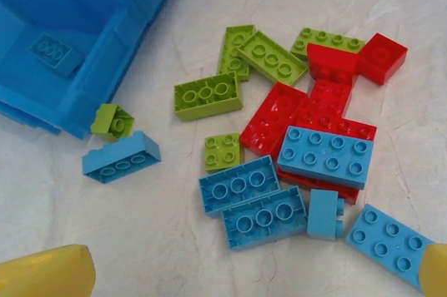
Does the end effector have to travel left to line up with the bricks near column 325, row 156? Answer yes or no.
no

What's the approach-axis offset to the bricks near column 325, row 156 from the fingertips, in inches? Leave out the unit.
5.4

